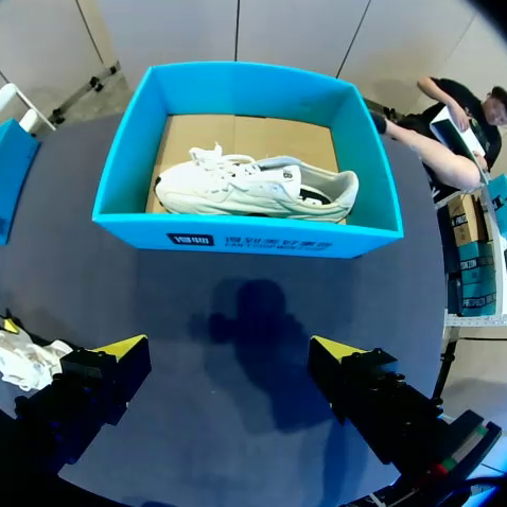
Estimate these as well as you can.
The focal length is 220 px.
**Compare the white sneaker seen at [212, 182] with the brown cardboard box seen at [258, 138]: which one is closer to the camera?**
That would be the white sneaker.

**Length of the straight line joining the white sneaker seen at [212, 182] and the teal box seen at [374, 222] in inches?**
Around 9 inches.

